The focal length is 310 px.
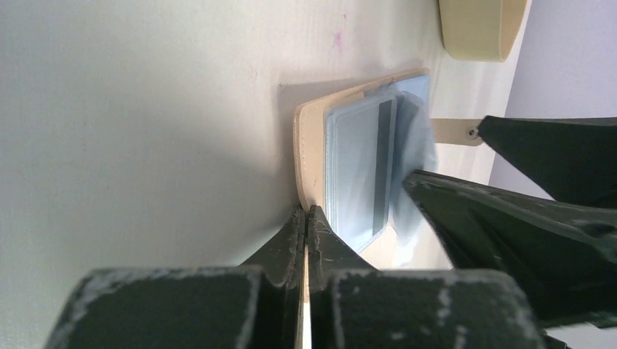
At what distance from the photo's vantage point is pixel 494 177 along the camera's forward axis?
0.654 metres

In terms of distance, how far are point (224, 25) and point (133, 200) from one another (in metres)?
0.062

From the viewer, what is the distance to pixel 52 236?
7.7 centimetres

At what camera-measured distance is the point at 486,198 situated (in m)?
0.134

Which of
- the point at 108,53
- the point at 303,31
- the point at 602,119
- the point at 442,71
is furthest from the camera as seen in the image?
the point at 442,71

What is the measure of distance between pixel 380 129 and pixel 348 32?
55 millimetres

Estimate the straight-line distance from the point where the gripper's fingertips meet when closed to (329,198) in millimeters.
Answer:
15

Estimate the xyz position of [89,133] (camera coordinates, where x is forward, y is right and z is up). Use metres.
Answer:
(0.079, -0.056, 0.011)

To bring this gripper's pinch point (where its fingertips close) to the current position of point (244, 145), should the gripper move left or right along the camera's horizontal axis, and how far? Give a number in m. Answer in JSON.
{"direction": "left", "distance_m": 0.023}

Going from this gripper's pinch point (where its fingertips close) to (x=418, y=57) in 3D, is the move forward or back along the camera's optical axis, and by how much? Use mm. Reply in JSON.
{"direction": "forward", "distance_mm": 77}

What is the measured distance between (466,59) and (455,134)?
0.222 ft

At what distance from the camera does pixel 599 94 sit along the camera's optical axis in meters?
0.549

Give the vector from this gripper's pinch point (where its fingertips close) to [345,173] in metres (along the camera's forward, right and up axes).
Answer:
(0.013, 0.020, 0.019)

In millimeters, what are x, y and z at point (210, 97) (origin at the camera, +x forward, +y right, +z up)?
(103, -33, 26)

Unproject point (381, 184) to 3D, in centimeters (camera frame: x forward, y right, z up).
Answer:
(19.4, 4.4, -0.5)

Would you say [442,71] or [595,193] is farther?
[442,71]

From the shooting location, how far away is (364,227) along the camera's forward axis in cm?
19.3

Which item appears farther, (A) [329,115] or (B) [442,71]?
(B) [442,71]

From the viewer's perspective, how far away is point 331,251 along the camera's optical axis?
91mm

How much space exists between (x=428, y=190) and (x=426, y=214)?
0.56 inches

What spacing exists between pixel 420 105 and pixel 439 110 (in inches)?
4.73

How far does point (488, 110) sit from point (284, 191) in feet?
1.436

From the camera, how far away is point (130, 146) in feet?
0.286

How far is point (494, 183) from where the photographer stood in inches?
25.88

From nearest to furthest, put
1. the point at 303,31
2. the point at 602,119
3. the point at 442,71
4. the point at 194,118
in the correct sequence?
the point at 194,118 < the point at 303,31 < the point at 602,119 < the point at 442,71

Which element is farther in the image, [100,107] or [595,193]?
[595,193]

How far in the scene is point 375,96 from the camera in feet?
0.554
